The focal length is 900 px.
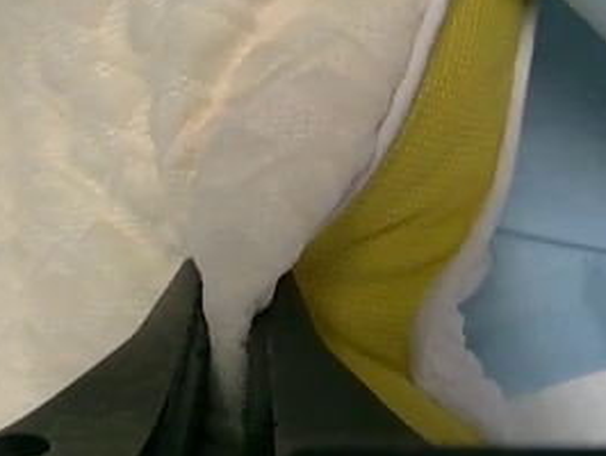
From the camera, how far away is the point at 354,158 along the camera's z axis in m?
0.128

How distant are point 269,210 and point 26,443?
0.189 ft

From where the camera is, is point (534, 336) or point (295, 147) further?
point (534, 336)

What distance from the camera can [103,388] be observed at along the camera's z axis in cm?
9.2

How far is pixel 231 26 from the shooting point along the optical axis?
139 mm

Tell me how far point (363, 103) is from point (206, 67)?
0.027 m

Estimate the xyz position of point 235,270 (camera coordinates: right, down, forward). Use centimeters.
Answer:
(-0.9, 0.6, 12.5)

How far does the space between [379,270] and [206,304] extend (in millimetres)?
40

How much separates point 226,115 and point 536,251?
143 mm

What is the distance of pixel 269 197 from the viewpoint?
0.126m

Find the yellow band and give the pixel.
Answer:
(427, 217)

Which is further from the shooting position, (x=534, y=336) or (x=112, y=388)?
(x=534, y=336)

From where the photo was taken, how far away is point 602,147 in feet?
0.790

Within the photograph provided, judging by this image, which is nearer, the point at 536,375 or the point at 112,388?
the point at 112,388

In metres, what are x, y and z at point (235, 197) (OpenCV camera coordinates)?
(-0.010, -0.004, 0.128)

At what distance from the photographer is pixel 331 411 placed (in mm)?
87

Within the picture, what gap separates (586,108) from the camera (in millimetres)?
238

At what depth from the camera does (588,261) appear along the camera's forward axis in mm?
250
